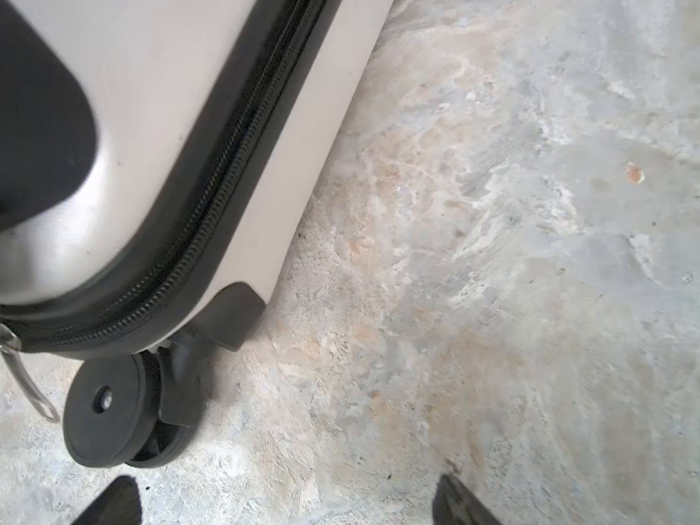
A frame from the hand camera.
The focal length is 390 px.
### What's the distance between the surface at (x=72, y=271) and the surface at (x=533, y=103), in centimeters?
26

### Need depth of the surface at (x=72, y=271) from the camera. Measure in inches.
4

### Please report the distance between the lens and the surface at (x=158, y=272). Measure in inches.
5

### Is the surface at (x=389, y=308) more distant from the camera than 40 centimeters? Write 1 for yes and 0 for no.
0

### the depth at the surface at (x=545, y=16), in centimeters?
28

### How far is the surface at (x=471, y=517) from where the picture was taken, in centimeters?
8

